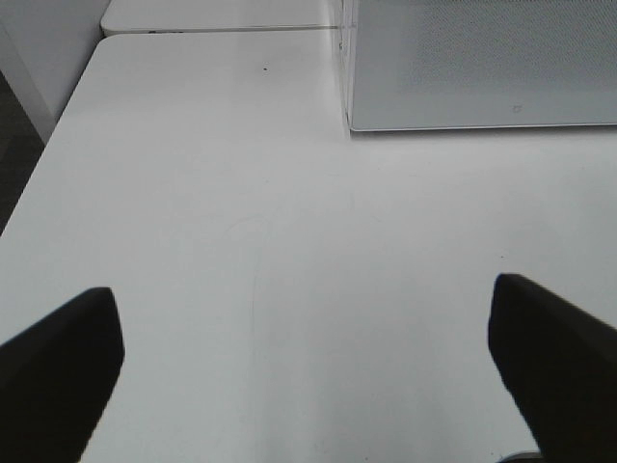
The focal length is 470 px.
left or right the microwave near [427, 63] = right
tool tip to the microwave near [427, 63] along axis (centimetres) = 37.7
